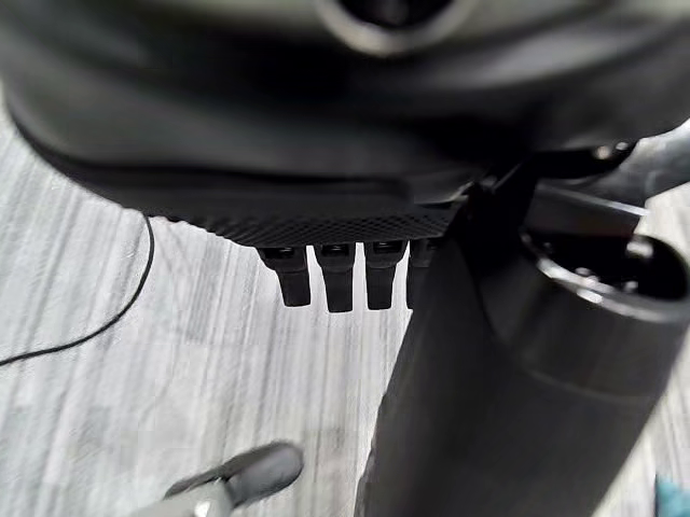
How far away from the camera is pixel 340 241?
0.10 metres

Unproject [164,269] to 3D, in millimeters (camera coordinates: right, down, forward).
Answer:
(-371, -3, 622)

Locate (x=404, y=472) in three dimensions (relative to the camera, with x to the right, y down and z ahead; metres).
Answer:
(0.010, 0.047, 0.076)

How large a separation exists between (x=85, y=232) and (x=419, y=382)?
2.501 ft

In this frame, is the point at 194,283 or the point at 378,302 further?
the point at 194,283

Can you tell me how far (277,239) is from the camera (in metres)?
0.10

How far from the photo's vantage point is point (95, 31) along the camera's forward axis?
0.134 feet

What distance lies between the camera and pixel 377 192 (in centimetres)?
6.3

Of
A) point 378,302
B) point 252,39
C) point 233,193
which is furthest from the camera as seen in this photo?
point 378,302

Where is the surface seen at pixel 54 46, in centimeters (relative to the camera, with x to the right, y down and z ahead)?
(-4.1, -3.0, 4.3)

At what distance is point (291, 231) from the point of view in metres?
0.09

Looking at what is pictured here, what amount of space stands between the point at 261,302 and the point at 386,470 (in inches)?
23.30

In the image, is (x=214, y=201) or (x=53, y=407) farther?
(x=53, y=407)

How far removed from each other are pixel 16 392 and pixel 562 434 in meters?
0.78

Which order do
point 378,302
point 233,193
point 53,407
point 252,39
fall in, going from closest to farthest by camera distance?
point 252,39 < point 233,193 < point 378,302 < point 53,407

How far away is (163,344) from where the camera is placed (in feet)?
1.94

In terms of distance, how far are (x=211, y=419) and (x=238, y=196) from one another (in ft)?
2.07

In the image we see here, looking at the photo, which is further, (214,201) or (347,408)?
(347,408)

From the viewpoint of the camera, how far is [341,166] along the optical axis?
5.6 centimetres

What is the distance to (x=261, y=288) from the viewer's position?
64.6cm

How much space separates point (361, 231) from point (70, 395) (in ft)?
2.29

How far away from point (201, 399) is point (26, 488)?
0.919 ft

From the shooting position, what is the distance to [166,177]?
5.9cm
